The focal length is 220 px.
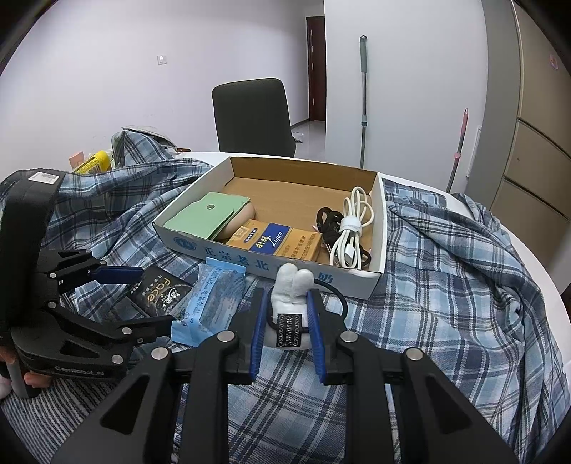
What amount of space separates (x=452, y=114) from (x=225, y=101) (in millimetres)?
1204

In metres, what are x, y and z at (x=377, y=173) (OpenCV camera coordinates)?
(0.129, -0.090, 0.278)

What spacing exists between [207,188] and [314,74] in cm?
403.6

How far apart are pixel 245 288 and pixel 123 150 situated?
345mm

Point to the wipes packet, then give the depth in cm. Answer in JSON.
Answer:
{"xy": [211, 296], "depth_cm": 15.4}

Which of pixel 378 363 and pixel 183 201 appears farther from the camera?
pixel 183 201

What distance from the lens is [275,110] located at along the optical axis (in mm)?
935

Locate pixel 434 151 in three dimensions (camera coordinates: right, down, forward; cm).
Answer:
(87.1, -50.5, 98.3)

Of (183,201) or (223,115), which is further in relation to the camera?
(223,115)

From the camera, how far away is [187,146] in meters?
1.79

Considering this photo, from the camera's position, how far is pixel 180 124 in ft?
5.27

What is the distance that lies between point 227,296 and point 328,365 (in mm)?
120

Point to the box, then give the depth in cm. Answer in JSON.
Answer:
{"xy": [270, 263], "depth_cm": 18.4}

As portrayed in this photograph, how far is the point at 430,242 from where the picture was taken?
9.17 inches

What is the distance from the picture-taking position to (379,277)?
156 millimetres

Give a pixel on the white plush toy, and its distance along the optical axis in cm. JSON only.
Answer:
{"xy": [293, 289], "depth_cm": 12.0}

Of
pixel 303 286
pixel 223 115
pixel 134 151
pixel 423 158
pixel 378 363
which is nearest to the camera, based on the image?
pixel 378 363

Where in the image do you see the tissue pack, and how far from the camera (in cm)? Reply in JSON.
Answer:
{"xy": [161, 292], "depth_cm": 17.0}

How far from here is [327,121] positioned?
48.04 inches

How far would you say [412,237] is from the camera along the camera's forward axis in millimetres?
243

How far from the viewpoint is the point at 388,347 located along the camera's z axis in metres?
0.15
